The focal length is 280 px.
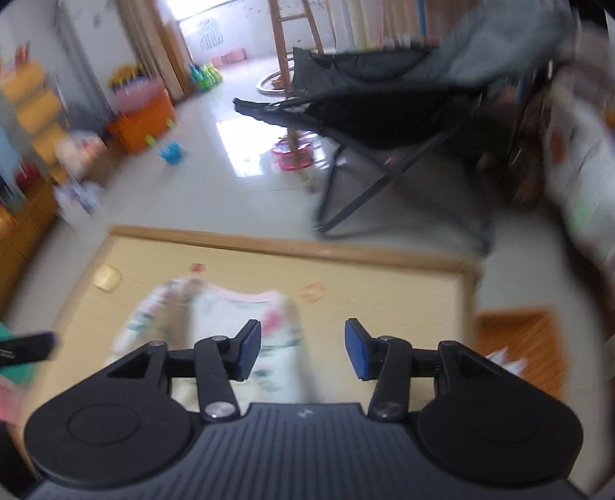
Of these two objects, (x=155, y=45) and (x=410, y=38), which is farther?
(x=155, y=45)

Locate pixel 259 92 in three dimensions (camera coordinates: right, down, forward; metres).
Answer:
(-0.376, -1.387, 2.092)

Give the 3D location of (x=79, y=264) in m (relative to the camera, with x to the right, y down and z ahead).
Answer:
(-1.192, 0.035, 1.172)

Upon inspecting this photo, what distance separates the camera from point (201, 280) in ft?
0.950

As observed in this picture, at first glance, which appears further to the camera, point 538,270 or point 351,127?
point 538,270

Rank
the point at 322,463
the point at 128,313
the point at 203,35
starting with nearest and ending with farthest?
the point at 322,463, the point at 128,313, the point at 203,35

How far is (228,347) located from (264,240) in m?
0.217

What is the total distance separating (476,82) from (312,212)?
71.3cm

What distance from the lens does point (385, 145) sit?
0.603 meters

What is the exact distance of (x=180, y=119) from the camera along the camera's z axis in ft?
6.941

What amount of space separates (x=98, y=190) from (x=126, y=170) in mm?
264

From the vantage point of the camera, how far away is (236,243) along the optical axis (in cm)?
31.0

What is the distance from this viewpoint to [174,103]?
2.429 metres

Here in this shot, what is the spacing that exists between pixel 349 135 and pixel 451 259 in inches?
17.43

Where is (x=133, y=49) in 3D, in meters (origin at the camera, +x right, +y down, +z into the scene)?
(-1.678, -2.044, 1.866)

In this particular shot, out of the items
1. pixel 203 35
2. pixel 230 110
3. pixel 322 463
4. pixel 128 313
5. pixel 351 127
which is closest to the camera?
pixel 322 463

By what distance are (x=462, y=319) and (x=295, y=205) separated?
90.7 centimetres

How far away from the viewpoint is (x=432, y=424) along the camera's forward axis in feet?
0.153

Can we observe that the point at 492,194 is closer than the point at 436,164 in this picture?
Yes

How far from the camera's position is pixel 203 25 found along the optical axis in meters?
2.945

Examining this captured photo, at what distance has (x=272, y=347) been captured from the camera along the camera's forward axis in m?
0.217

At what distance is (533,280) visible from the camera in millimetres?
662

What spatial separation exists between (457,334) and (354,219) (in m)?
0.777
